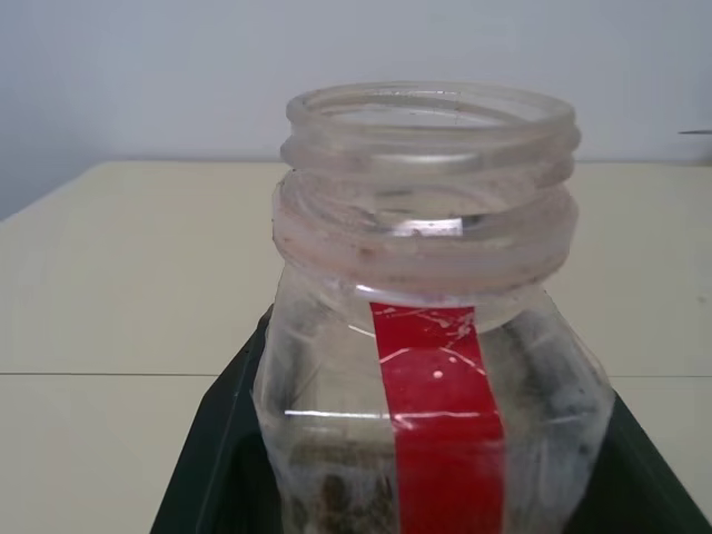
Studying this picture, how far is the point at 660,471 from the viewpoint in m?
0.062

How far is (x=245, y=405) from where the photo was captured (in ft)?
0.212

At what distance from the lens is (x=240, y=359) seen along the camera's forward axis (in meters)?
0.074

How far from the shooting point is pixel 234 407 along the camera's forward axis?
6.4 cm

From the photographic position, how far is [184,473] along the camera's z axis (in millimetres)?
58

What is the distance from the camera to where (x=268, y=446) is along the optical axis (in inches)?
2.41

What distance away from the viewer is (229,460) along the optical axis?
5.9cm

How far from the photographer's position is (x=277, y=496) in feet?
0.205
